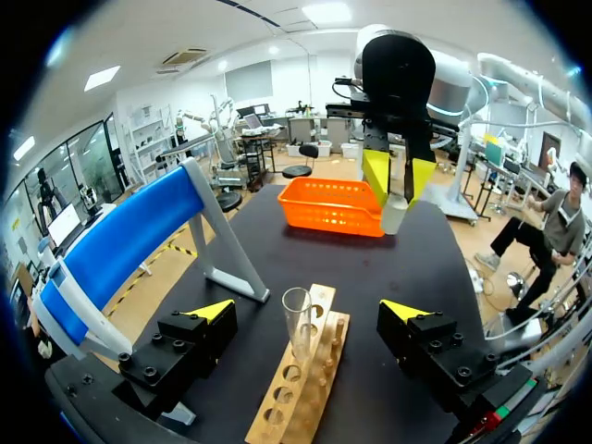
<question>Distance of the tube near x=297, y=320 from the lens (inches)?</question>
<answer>5.4</answer>
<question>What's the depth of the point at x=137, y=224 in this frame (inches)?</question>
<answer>6.3</answer>
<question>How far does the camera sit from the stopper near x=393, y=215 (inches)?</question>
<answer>5.2</answer>
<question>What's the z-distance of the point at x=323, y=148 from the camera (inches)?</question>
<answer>135.3</answer>
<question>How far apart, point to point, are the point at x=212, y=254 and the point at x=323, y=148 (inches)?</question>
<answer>135.1</answer>
